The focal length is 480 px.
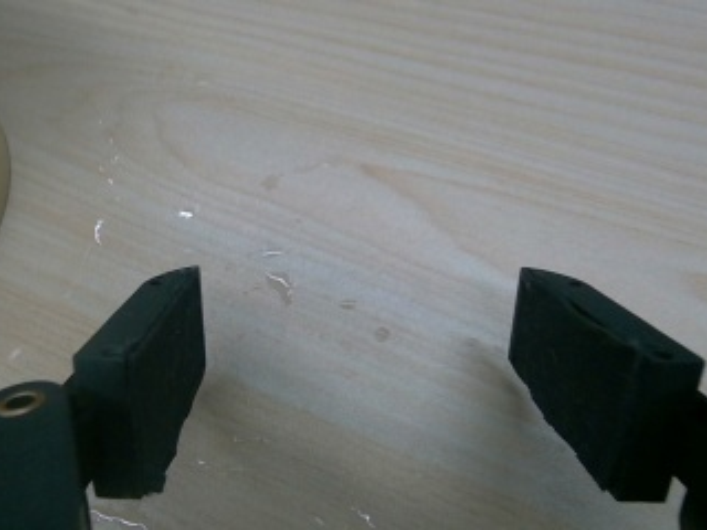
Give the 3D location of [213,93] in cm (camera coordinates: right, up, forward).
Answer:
(-4.6, 5.6, 15.2)

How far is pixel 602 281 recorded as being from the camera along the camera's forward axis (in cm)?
12.5

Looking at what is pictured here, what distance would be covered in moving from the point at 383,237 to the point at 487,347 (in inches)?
1.49

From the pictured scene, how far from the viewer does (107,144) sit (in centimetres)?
14.0

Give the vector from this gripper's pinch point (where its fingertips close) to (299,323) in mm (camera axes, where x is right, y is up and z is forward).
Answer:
(-13, -6, 3)

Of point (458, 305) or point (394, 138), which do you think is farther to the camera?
point (394, 138)

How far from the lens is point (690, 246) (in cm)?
13.2

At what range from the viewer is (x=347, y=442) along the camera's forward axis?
0.102m

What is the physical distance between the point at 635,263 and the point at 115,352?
0.406ft

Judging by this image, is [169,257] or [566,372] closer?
[566,372]

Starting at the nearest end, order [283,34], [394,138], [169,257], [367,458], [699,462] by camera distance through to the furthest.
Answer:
[699,462], [367,458], [169,257], [394,138], [283,34]

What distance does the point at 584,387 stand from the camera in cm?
7.6

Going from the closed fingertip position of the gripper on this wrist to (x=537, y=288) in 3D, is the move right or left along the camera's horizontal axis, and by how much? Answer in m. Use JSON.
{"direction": "right", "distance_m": 0.033}

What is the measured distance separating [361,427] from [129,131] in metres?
0.112

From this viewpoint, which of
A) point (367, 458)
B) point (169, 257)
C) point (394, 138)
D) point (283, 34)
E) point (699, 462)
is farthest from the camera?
point (283, 34)

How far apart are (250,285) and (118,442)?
61mm

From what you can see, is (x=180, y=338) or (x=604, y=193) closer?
(x=180, y=338)

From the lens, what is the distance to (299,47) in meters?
0.165

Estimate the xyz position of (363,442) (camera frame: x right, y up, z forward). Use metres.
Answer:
(0.002, -0.038, 0.103)

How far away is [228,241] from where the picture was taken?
0.411 feet

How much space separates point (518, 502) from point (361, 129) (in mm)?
106

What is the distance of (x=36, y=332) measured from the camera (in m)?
0.110

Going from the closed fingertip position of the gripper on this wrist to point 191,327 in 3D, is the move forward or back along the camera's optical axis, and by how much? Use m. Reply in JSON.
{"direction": "back", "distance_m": 0.028}

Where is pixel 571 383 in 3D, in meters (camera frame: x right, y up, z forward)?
(0.034, -0.019, 0.079)

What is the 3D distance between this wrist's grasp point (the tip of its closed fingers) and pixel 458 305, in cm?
2.7

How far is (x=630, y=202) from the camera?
138 millimetres

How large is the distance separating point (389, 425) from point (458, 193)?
0.067 metres
